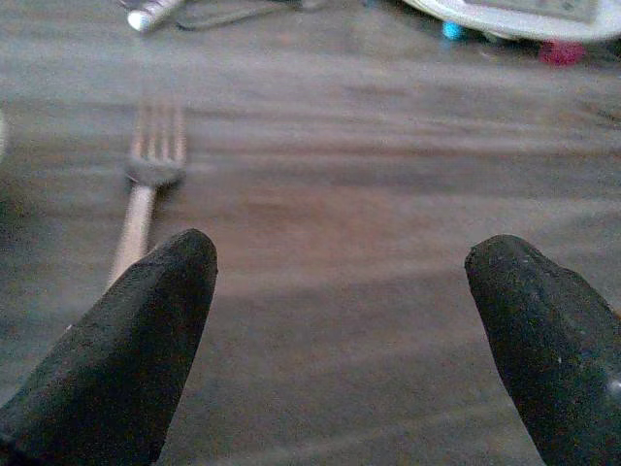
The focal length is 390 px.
Of the pair the spot at <409, 304> and the fork @ <146, 189>, the one farther out is the fork @ <146, 189>.
Measured point to point, the spot at <213, 126> and the spot at <132, 370> are 15 centimetres apart.
Of the spot at <386, 72> and the spot at <213, 126>, the more remote from the camera is the spot at <386, 72>.
Between the spot at <212, 101> and the spot at <101, 49>, the greater distance from the camera belongs to the spot at <101, 49>.
